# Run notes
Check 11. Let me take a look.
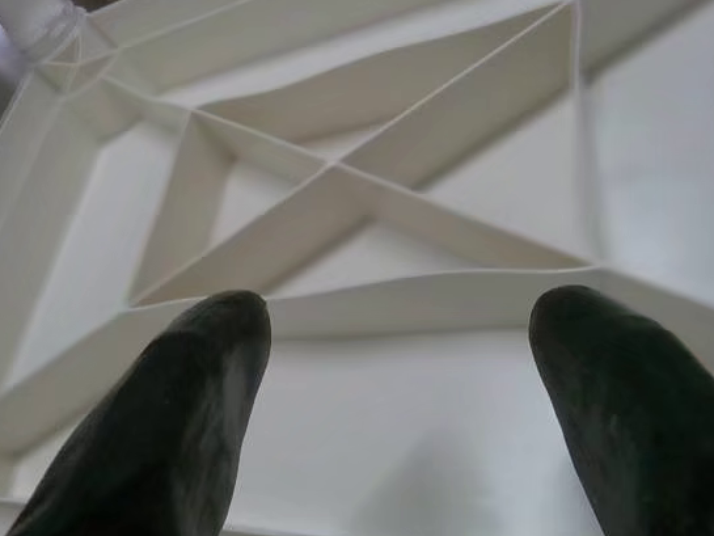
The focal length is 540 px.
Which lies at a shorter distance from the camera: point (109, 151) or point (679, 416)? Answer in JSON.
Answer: {"result": "point (679, 416)"}
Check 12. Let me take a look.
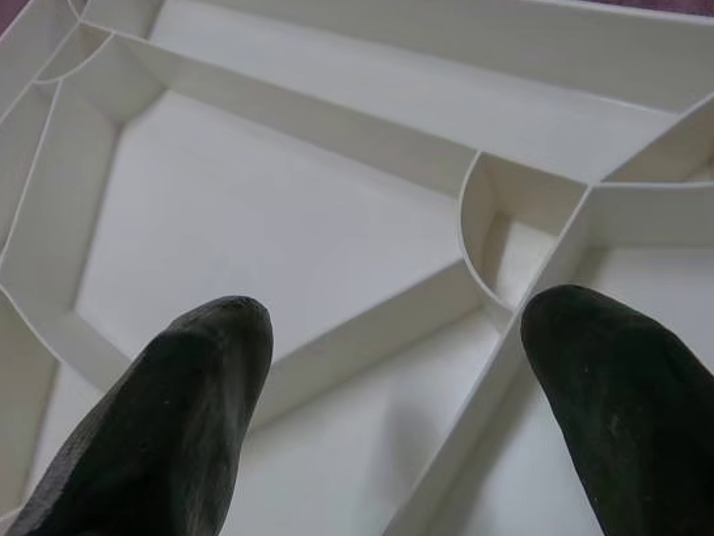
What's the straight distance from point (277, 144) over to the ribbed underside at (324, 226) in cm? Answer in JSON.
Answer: {"result_cm": 4.6}
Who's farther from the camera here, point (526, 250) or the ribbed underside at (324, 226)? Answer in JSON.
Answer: {"result": "ribbed underside at (324, 226)"}
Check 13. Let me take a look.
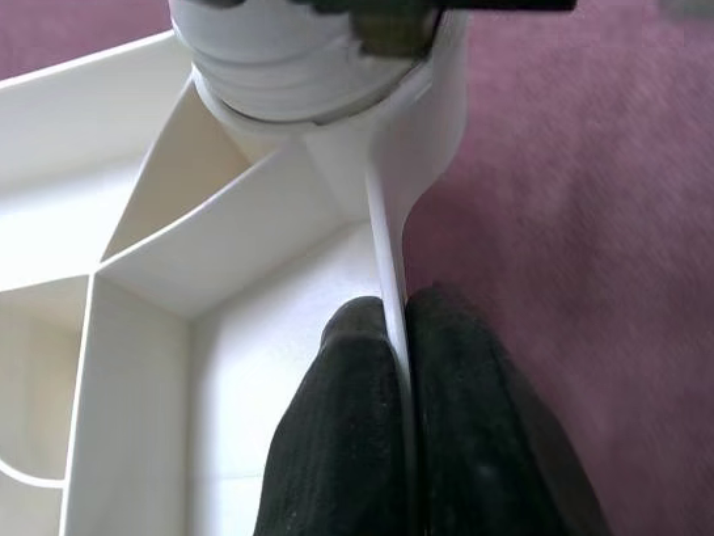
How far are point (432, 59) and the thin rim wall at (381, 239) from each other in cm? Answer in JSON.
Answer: {"result_cm": 3.0}
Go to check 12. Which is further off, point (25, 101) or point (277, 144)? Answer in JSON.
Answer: {"result": "point (25, 101)"}
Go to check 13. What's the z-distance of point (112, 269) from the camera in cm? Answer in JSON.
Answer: {"result_cm": 14.1}
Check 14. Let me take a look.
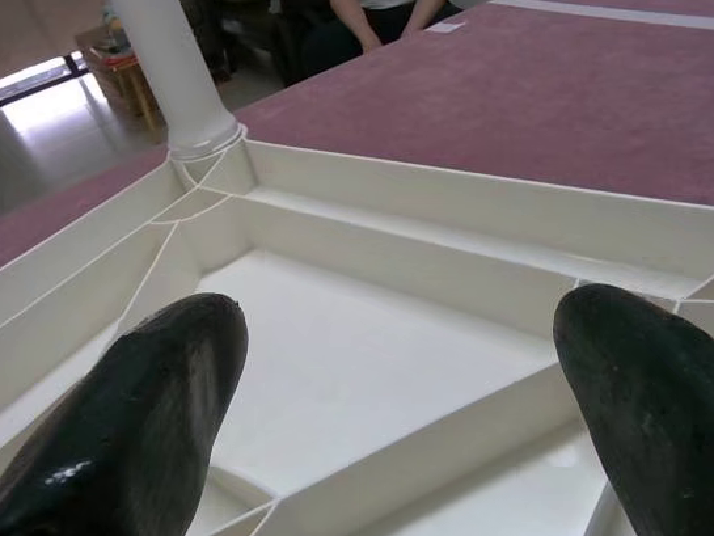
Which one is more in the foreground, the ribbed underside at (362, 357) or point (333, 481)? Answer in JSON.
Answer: {"result": "point (333, 481)"}
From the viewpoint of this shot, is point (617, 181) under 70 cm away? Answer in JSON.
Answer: {"result": true}
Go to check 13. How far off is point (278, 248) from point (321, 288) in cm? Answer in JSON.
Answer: {"result_cm": 1.7}
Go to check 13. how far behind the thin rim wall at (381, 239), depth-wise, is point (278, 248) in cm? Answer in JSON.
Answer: {"result_cm": 5.5}
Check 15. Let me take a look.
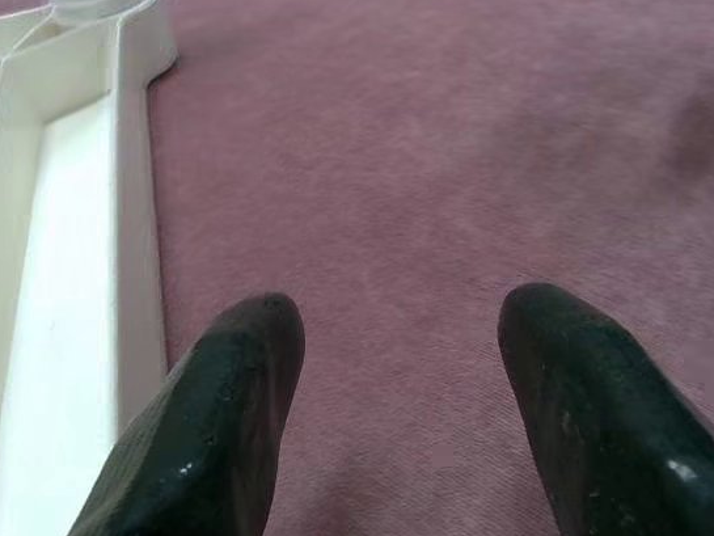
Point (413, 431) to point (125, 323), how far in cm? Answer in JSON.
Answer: {"result_cm": 9.5}
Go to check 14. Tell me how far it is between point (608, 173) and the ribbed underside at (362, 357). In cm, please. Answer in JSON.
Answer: {"result_cm": 19.7}
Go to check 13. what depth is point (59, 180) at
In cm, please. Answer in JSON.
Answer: {"result_cm": 20.6}
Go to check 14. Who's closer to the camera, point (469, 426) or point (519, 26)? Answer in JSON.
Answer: {"result": "point (469, 426)"}
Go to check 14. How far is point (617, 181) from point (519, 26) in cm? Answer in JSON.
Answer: {"result_cm": 32.6}
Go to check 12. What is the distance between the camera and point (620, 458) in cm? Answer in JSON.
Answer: {"result_cm": 6.9}
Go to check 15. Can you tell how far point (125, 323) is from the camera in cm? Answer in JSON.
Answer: {"result_cm": 16.6}
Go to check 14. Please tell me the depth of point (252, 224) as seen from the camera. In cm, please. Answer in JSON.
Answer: {"result_cm": 30.8}
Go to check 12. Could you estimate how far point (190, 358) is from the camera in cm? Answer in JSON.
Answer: {"result_cm": 7.1}
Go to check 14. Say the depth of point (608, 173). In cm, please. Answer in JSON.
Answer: {"result_cm": 31.9}
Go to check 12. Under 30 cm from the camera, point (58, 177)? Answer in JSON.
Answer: {"result": true}
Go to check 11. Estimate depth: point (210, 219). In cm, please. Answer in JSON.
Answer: {"result_cm": 22.5}
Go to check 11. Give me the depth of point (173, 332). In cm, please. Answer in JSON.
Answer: {"result_cm": 7.8}
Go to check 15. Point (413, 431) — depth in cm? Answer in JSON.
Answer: {"result_cm": 15.4}
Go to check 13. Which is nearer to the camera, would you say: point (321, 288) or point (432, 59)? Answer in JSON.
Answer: {"result": "point (432, 59)"}
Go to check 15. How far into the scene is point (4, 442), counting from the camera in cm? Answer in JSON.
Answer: {"result_cm": 16.8}
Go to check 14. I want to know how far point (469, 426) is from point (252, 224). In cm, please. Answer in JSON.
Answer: {"result_cm": 18.6}
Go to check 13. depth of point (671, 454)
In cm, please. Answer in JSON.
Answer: {"result_cm": 12.9}
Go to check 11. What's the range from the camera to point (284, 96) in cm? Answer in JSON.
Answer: {"result_cm": 21.8}
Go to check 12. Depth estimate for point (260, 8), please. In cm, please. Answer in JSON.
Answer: {"result_cm": 24.5}
